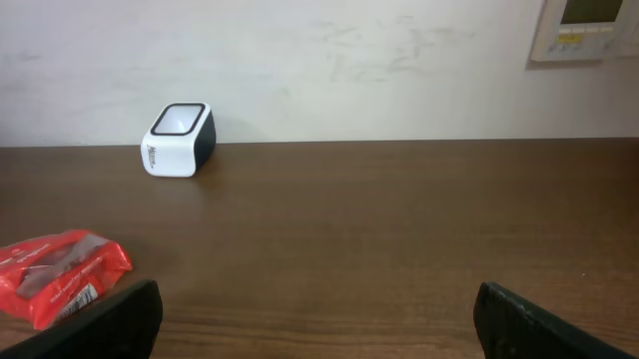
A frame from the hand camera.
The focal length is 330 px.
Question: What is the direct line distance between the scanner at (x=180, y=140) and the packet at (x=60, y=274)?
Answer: 264 mm

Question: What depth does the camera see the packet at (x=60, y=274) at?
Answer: 285 mm

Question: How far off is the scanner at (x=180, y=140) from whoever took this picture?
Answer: 505 mm

